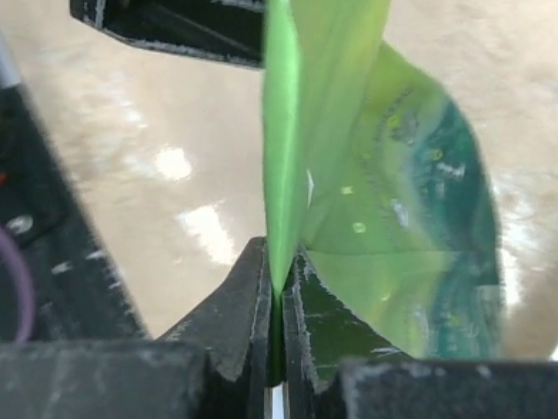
So how far away from us is point column 550, row 15 in this picture? (in millimetres) Number only.
Answer:
403
Checking: how far is point column 550, row 15 from point column 9, row 0? (in millimetres) Number only.
Answer:
455
Give the 3D distance separating point column 63, row 299 and point column 180, row 222. (in millimetres) Number only.
Answer:
111
quick q: point column 9, row 0 under 700 mm from the cam? Yes or no?
Answer:
Yes
Find the depth of point column 63, row 299. (in millimetres) Number only.
Answer:
443
Find the depth of point column 180, row 222. (in millimetres) Number only.
Answer:
437
What's the range from the camera to point column 254, row 185? (in millimetres) Number only.
Answer:
430
Depth of point column 144, row 262 from the viewer? (in millimetres) Number only.
Answer:
439
